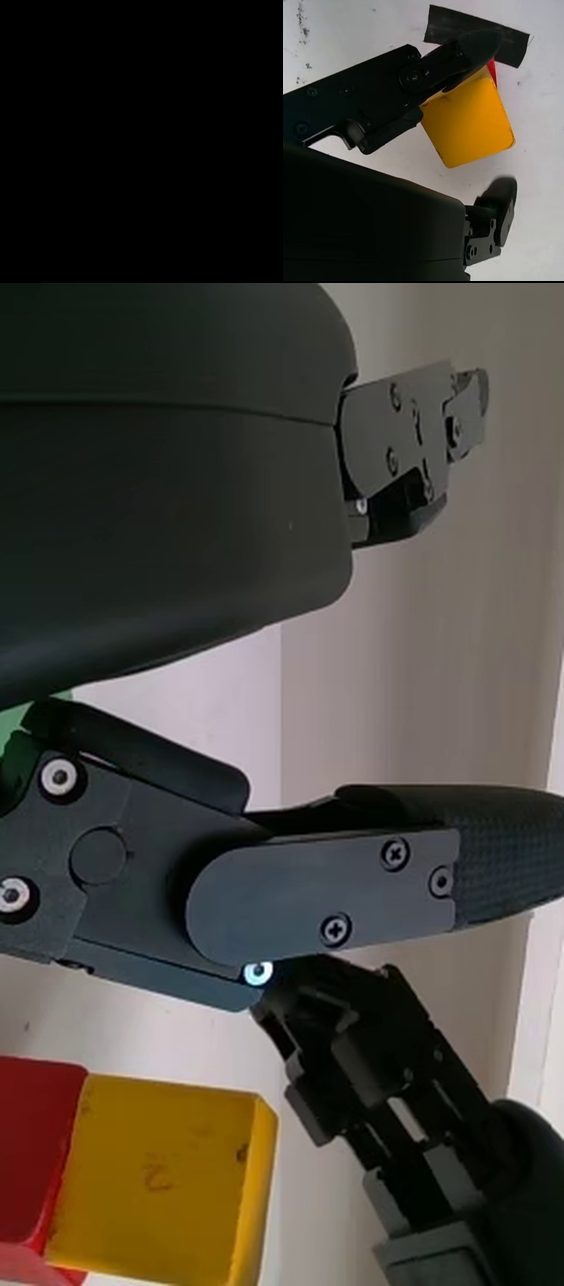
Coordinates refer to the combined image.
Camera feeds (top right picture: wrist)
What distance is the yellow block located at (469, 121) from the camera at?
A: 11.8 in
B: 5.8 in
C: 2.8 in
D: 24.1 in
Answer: B: 5.8 in
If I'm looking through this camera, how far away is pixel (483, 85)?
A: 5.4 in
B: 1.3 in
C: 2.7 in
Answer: A: 5.4 in
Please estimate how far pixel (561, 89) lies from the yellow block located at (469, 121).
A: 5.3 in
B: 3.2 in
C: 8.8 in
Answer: A: 5.3 in
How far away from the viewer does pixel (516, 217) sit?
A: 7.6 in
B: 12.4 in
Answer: B: 12.4 in
